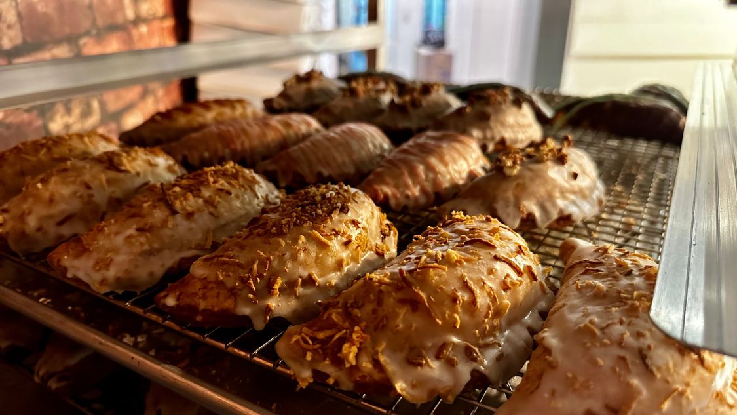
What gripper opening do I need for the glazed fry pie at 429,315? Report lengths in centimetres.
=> approx. 7.5 cm
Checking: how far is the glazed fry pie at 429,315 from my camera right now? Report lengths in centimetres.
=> approx. 35.0 cm
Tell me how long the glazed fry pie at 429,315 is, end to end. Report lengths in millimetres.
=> approx. 135 mm
